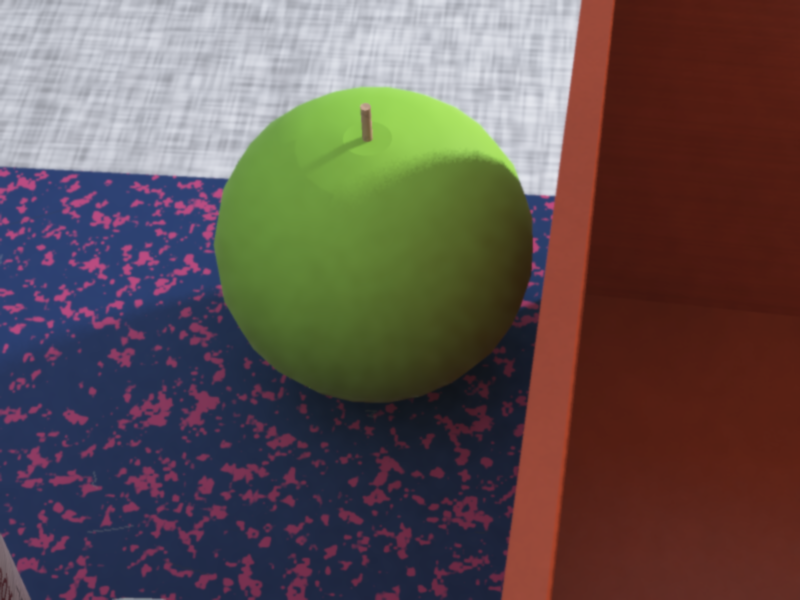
**In this photo, does the point at (796, 489) lie less than 60 cm from the point the shot was taken from? (Y/N)**
Y.

**Depth reading at the point at (647, 350), in centimeters?**
About 40 cm.

**Camera distance of the point at (706, 50), in centimeters?**
About 34 cm.

**How far away from the viewer does the point at (634, 240) sit, in centimeters?**
About 39 cm.

**Is the separation between the point at (243, 122) and the camera under 100 cm? (Y/N)**
N.

